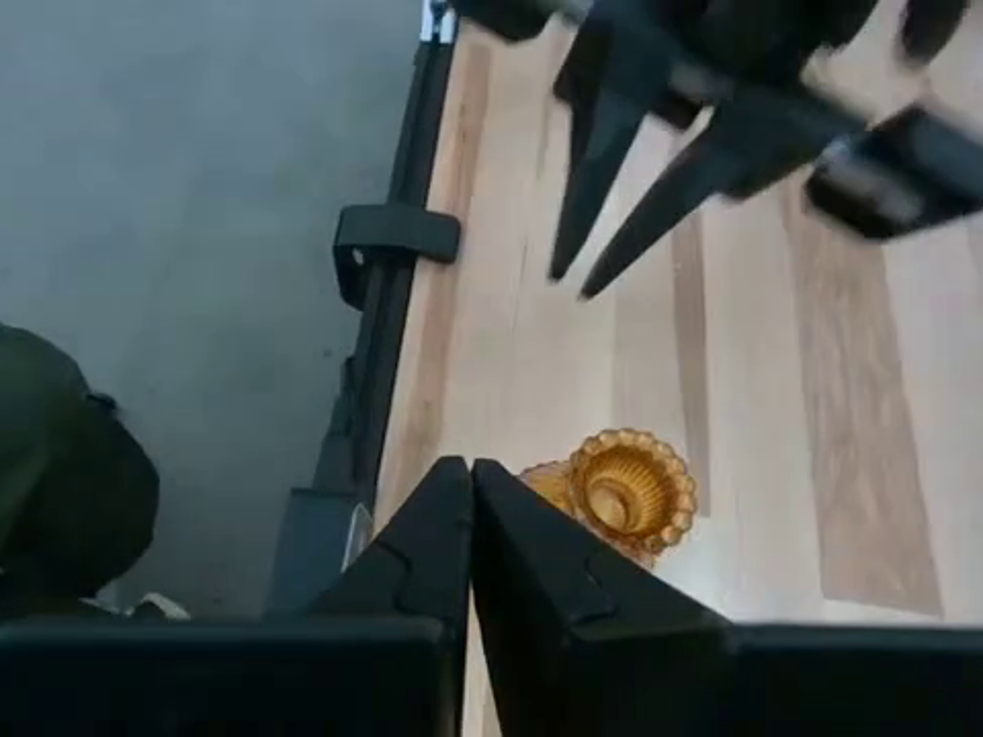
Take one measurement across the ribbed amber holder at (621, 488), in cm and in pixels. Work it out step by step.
Actual size ≈ 3.8 cm
Opposite edges: (578, 451), (687, 530)
Apparent size = √((687 - 578)² + (530 - 451)²) = 135 px
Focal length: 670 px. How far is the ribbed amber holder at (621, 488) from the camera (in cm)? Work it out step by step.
Distance from the camera = focal length × actual size / apparent size = 670 × 3.8 / 135 = 18.9 cm
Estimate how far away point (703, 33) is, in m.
0.187
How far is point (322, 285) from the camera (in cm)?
121.2
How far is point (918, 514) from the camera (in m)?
0.277
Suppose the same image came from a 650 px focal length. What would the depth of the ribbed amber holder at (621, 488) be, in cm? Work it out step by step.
Distance from the camera = focal length × actual size / apparent size = 650 × 3.8 / 135 = 18.3 cm
